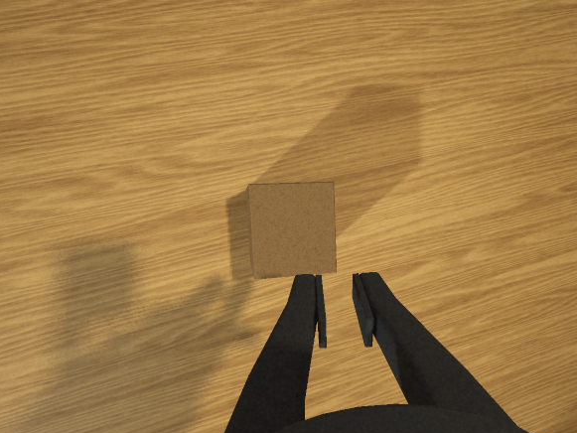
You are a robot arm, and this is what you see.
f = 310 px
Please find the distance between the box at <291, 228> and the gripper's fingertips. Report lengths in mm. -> 98 millimetres
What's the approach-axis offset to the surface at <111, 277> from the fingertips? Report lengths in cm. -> 11.7 centimetres
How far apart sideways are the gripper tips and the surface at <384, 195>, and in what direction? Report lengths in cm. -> 6.4 centimetres to the right
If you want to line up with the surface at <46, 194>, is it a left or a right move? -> Left
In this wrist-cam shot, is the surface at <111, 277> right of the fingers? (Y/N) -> N
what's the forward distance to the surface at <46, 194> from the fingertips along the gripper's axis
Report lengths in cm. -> 12.8 centimetres
